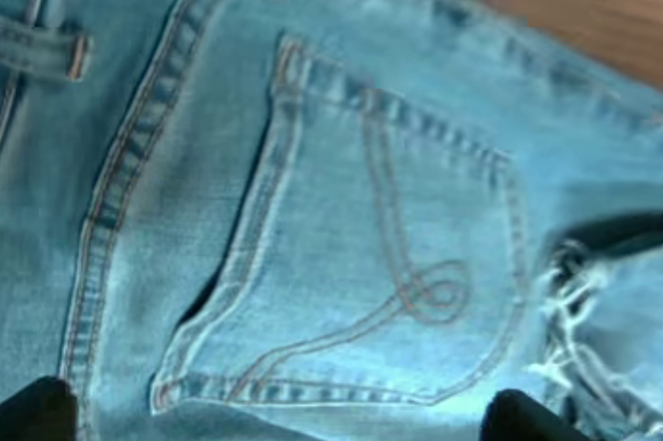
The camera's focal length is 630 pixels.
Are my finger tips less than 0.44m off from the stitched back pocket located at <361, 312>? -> yes
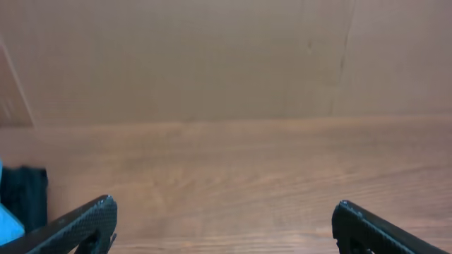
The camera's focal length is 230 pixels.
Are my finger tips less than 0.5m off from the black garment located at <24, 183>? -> yes
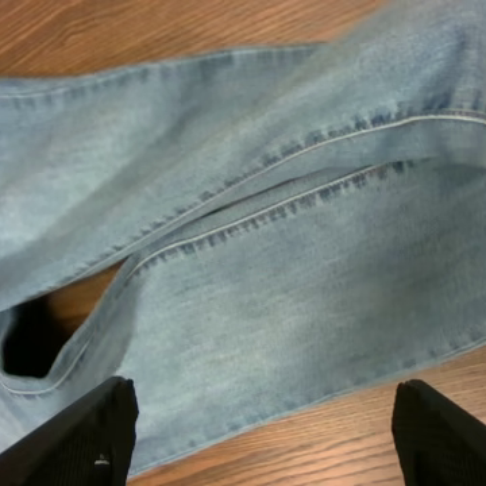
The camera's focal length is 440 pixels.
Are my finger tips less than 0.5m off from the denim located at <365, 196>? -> yes
